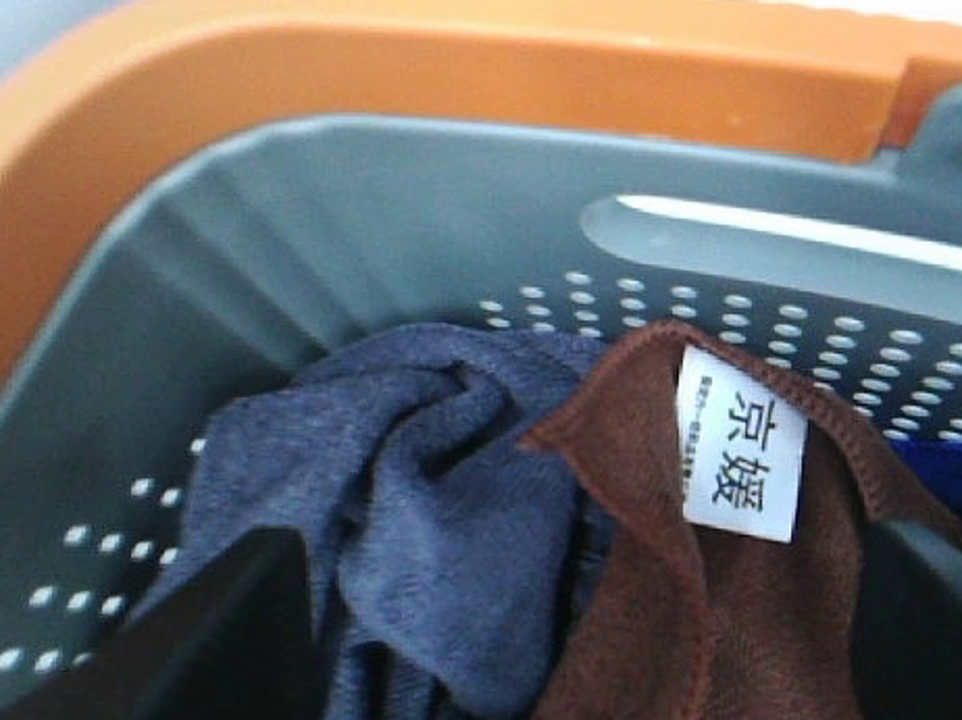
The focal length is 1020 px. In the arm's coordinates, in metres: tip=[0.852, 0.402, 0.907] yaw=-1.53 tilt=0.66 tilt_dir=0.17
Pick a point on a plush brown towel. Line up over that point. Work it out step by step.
Plush brown towel: at (750, 677)
Where the gripper would land: (607, 615)
Error right in the image: about 0.028 m
Error up in the image: about -0.010 m
Image right, in the arm's axes = (cos(yaw), sin(yaw)) = (cos(-1.53), sin(-1.53)) = (0.041, -0.999)
Image up, in the arm's axes = (-sin(yaw), cos(yaw)) = (0.999, 0.041)
Move = error right * image right + error up * image up = 0.028 * (0.041, -0.999) + (-0.010) * (0.999, 0.041) = (-0.009, -0.028) m
Target = tip + move = (0.852, 0.402) + (-0.009, -0.028) = (0.843, 0.374) m
Distance to move = sqrt((-0.009)^2 + (-0.028)^2) = 0.029 m
Lined up already (within 0.02 m)? 0.029 >= 0.02, so no
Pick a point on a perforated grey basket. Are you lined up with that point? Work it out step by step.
Perforated grey basket: at (396, 229)
Where the gripper would land: (607, 615)
Error right in the image: about -0.037 m
Error up in the image: about 0.067 m
Image right, in the arm's axes = (cos(yaw), sin(yaw)) = (cos(-1.53), sin(-1.53)) = (0.041, -0.999)
Image up, in the arm's axes = (-sin(yaw), cos(yaw)) = (0.999, 0.041)
Move = error right * image right + error up * image up = -0.037 * (0.041, -0.999) + 0.067 * (0.999, 0.041) = (0.065, 0.040) m
Target = tip + move = (0.852, 0.402) + (0.065, 0.040) = (0.917, 0.442) m
Distance to move = sqrt(0.065^2 + 0.040^2) = 0.076 m
Lined up (within 0.02 m)? 0.076 >= 0.02, so no
